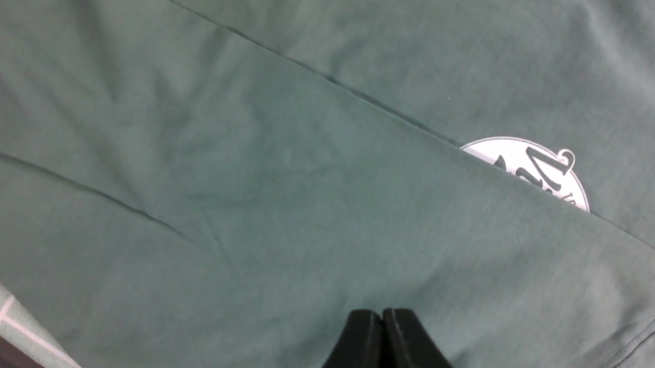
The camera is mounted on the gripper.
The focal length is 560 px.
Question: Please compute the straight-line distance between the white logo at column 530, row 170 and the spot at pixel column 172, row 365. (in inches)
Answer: roughly 7.7 in

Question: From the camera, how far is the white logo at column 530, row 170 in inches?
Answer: The depth is 10.4 in.

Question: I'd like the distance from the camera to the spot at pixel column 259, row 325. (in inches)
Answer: The spot at pixel column 259, row 325 sits about 10.6 in away.

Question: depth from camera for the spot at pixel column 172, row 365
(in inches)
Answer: I'd estimate 10.7 in.

